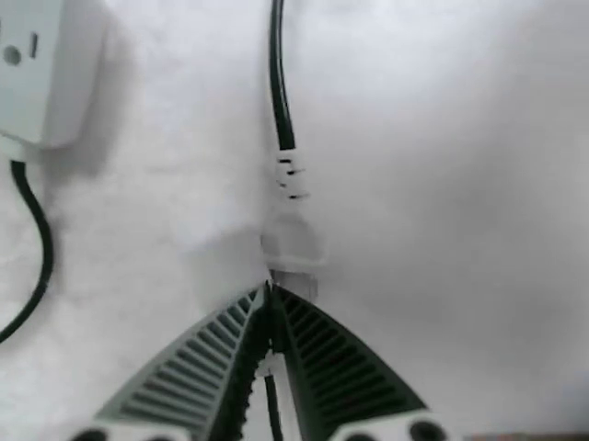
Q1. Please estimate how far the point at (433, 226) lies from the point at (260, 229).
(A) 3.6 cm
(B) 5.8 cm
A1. B

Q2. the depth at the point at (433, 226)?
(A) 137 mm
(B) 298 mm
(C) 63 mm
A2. A

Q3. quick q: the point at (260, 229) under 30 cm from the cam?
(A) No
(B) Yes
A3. B

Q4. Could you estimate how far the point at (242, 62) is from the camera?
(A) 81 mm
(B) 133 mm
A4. B

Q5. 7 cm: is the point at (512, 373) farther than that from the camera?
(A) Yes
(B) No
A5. A

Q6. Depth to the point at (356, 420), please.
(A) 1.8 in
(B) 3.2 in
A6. B

